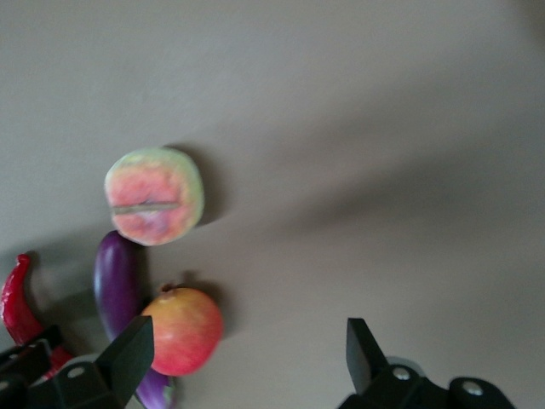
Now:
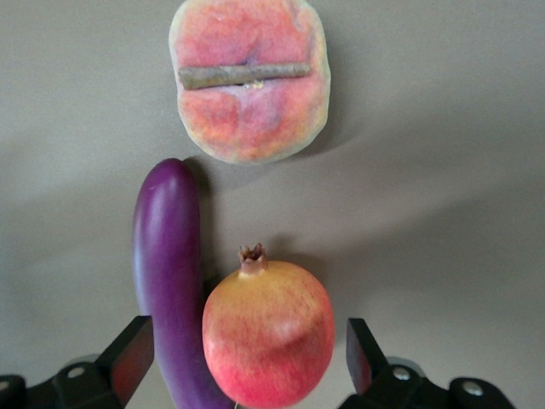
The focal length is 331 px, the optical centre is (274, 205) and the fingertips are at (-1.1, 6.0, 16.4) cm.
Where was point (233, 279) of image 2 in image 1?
[156, 302]
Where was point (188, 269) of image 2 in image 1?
[131, 296]
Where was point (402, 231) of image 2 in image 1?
[262, 267]
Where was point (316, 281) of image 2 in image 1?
[208, 300]
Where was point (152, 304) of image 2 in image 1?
[108, 318]
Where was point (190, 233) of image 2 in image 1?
[130, 275]
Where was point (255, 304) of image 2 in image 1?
[165, 318]
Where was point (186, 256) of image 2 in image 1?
[129, 289]
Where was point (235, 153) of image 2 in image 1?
[146, 242]
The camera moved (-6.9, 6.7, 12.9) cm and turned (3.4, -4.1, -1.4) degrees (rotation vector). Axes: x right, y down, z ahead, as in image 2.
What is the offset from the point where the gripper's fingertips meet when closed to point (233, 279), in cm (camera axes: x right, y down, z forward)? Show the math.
Match in image 1: (156, 302)
Lens distortion: small
Corrected for the turn = (156, 302) rotated by (-3.4, 4.1, 1.4) degrees = (178, 319)
Shift in x = 178 - 233 = -55 px
Pixels from centre = 178 - 274 = -96 px
Depth = (focal length × move right - pixels from centre × move ahead) / shift = (331 × (-6.9) - (-96) × 12.9) / (-55) = (-2283.9 - (-1238.4)) / (-55) = -1045.5 / (-55) = 19.0 cm
Right of the camera = (x - centre x) × depth / focal length = (233 - 274) × 19.0 / 331 = -2.4 cm
Down from the camera = (y - centre y) × depth / focal length = (279 - 205) × 19.0 / 331 = 4.2 cm
From the fingertips = (right, down, depth) - fingertips = (-2.4, 4.2, 19.0) - (-1.1, 6.0, 16.4) = (-1.3, -1.8, 2.6) cm
Is that point where the fingertips would close? no
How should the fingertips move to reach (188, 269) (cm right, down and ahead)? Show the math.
Match in image 1: (131, 296)
Lens distortion: small
Corrected for the turn = (131, 296) rotated by (-3.4, 4.1, 1.4) degrees = (154, 311)
Shift in y = 311 - 269 = 42 px
Pixels from centre = 311 - 205 = 106 px
Depth = (focal length × move down - pixels from centre × move ahead) / shift = (331 × 6.7 - 106 × 12.9) / 42 = (2217.7 - 1367.4) / 42 = 850.3 / 42 = 20.2 cm
Right of the camera = (x - centre x) × depth / focal length = (188 - 274) × 20.2 / 331 = -5.2 cm
Down from the camera = (y - centre y) × depth / focal length = (269 - 205) × 20.2 / 331 = 3.9 cm
From the fingertips = (right, down, depth) - fingertips = (-5.2, 3.9, 20.2) - (-1.1, 6.0, 16.4) = (-4.1, -2.1, 3.8) cm
Is that point where the fingertips would close? no
